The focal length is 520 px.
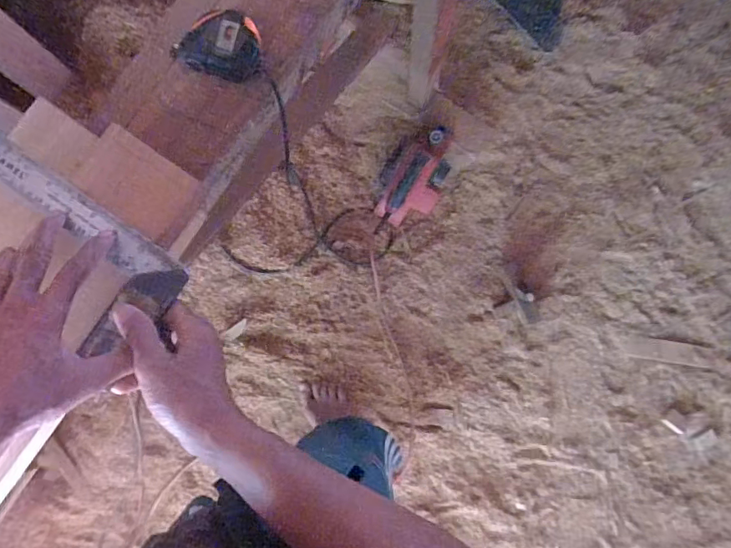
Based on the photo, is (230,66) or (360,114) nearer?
(230,66)

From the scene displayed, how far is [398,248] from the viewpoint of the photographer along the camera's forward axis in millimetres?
1271

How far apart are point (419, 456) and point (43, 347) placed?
0.999 m

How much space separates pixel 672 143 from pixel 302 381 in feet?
3.414

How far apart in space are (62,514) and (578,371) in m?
1.238

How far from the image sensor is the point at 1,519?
1.102 m

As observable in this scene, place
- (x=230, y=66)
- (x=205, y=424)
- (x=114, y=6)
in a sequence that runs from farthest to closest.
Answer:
(x=114, y=6)
(x=230, y=66)
(x=205, y=424)

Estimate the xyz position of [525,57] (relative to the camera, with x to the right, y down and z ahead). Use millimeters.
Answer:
(383, -521, 1281)

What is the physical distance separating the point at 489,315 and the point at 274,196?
58.6 centimetres

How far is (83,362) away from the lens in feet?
1.239

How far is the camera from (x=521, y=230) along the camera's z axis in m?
1.279

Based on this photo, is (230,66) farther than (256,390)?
No

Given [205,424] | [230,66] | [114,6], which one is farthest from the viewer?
[114,6]

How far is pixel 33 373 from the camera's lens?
0.352 meters

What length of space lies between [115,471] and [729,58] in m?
1.742

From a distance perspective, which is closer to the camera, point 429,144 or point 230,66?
point 230,66

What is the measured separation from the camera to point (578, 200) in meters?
1.270

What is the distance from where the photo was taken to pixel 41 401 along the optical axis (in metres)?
0.349

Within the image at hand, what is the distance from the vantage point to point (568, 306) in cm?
126.7

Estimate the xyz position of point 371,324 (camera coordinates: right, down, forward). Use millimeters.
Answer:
(12, 122, 1265)

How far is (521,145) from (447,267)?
13.65 inches

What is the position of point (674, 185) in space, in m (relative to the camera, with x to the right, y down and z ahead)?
(0.729, -0.209, 1.285)

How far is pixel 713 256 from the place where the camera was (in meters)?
1.273
